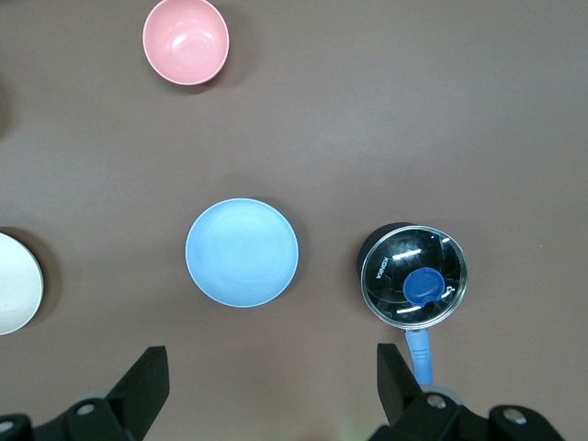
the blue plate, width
0.199m.
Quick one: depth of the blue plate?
0.650m.
